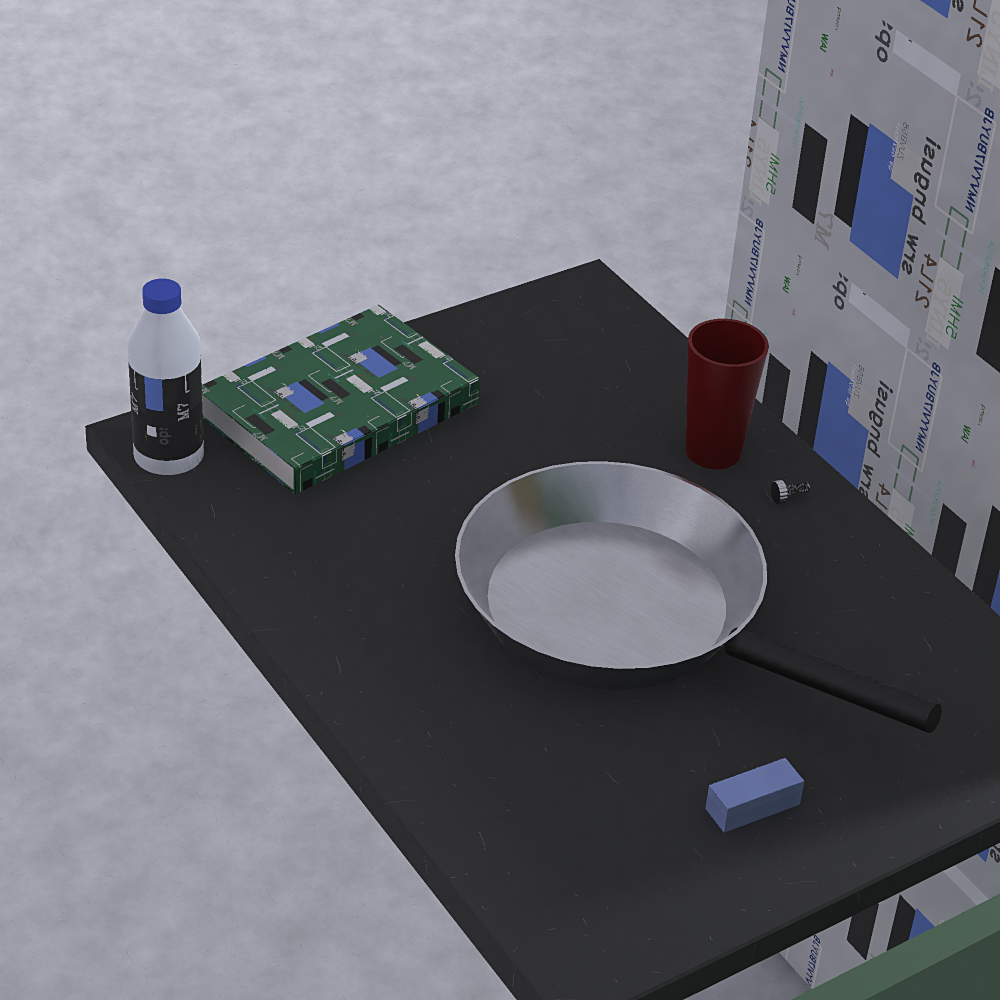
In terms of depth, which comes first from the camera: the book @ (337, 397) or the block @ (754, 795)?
The block.

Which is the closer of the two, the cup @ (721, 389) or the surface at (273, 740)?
The cup @ (721, 389).

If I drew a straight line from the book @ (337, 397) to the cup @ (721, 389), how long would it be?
0.3 m.

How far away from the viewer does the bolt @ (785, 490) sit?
2.0 m.

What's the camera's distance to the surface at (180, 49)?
4.2 m.

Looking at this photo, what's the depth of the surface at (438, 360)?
2.1 m.

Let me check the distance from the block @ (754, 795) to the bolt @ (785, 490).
0.4 m.

